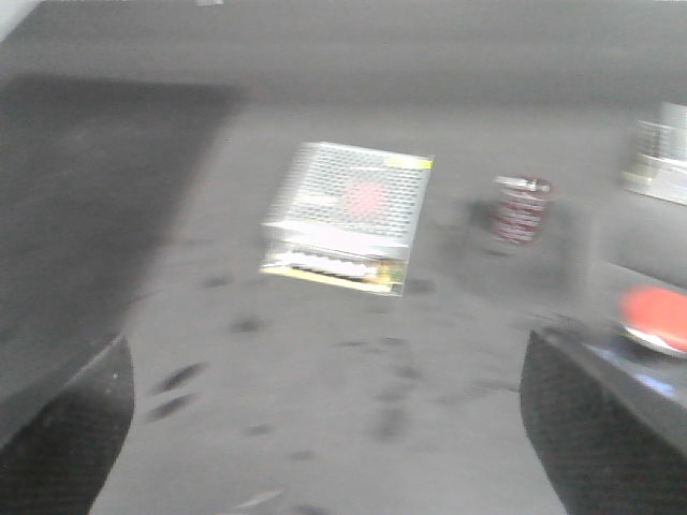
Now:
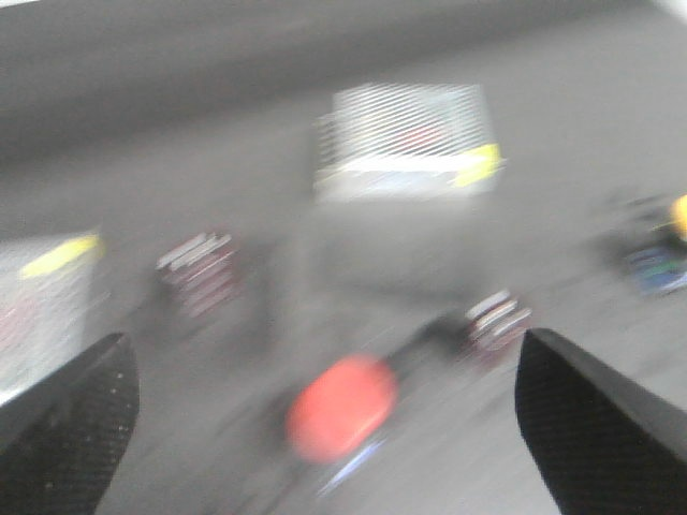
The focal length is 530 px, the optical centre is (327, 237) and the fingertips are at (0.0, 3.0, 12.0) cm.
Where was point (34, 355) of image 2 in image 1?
[389, 221]
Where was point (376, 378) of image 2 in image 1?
out of view
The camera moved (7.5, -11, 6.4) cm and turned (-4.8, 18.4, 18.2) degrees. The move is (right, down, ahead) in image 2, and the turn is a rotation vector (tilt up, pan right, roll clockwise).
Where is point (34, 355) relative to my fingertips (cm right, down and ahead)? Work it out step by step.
Match in image 1: (389, 221)
Lens distortion: small
Corrected for the turn = (389, 221) rotated by (4.8, -18.4, -18.2) degrees = (204, 184)
Parallax in y = 184 − 355 = -171 px
Pixels from centre = 184 − 237 = -53 px
Depth = (focal length × move down − pixels from centre × move ahead) / parallax = (530 × (-11) − (-53) × 6.4) / (-171) = (-5830 − (-339.2)) / (-171) = -5490.8 / (-171) = 32.1 cm
Right of the camera ≈ -17.4 cm
Down from the camera ≈ 7.0 cm
From the fingertips = (right, down, depth) − fingertips = (-17.4, 7.0, 32.1) − (0.0, 3.0, 12.0) = (-17.4, 4.0, 20.1) cm
If I closed now, would that point be between the fingertips? no
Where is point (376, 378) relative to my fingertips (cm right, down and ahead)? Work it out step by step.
Match in image 1: out of view, so can't triangulate
Estimated depth ≈ 27.8 cm
Right of the camera = (x − centre x) × depth / focal length = (376 − 327) × 27.8 / 530 = 2.6 cm
Down from the camera = (y − centre y) × depth / focal length = (378 − 237) × 27.8 / 530 = 7.4 cm
From the fingertips = (right, down, depth) − fingertips = (2.6, 7.4, 27.8) − (0.0, 3.0, 12.0) = (2.6, 4.4, 15.8) cm
If I closed now, would that point be between the fingertips? no
